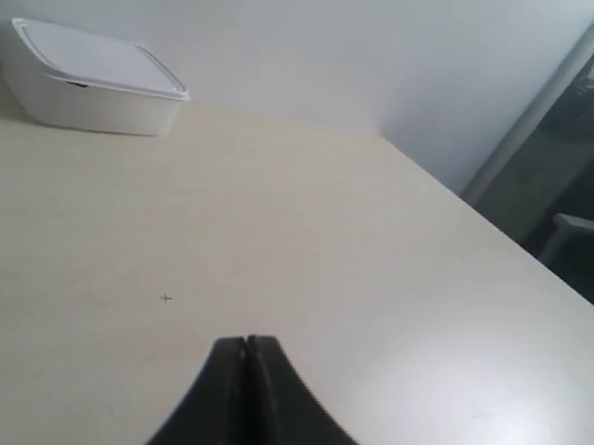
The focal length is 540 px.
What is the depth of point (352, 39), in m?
0.862
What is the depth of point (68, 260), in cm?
41.5
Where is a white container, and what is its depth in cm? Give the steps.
Position in the image: (74, 78)
Edges: (3, 63), (180, 103)
Size in pixels = sqrt((180 - 3)**2 + (103 - 63)**2) = 181 px
Physical size ~ 19.3 cm
Depth = focal length * physical size / size in pixels = 540 * 19.3 / 181 = 57.6 cm
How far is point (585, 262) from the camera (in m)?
1.348
